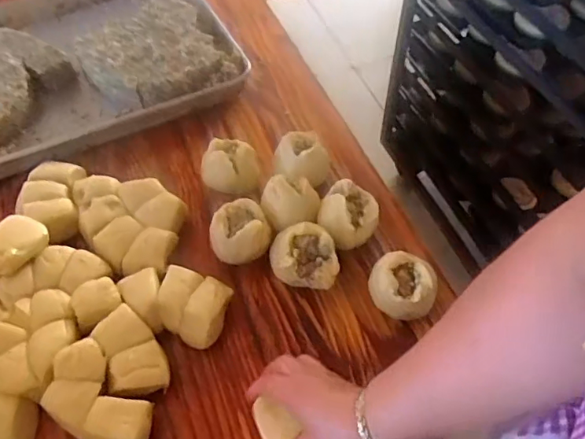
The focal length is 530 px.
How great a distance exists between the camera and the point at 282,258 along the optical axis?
1.969ft

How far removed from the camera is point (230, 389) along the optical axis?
1.831 feet

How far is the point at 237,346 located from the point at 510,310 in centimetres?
31.9

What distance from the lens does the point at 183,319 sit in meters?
0.568

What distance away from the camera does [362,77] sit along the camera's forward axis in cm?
224.0

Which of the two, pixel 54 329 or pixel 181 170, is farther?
pixel 181 170

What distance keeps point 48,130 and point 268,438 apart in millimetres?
584

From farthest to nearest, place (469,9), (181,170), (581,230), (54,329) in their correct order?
(469,9) > (181,170) > (54,329) > (581,230)

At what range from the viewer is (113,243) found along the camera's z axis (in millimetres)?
628

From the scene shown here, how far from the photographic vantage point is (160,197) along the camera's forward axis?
26.05 inches

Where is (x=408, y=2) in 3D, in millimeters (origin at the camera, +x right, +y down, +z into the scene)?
(289, -541, 1331)

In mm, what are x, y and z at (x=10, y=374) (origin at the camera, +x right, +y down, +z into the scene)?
(-285, 157, 519)

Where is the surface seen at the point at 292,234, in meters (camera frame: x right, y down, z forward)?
(0.000, 0.018, 0.612)

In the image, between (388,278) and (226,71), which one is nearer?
(388,278)

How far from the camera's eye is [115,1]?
1.019 metres

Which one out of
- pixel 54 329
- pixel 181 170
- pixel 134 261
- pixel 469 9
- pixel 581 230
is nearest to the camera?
pixel 581 230

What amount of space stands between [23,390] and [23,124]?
0.442m

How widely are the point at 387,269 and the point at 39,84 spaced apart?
62.8cm

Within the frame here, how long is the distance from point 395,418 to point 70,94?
71.8cm

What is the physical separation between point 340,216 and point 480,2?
29.88 inches

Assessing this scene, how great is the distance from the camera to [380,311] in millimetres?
608

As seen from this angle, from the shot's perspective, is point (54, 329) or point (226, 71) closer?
point (54, 329)

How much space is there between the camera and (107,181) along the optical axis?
0.679 m
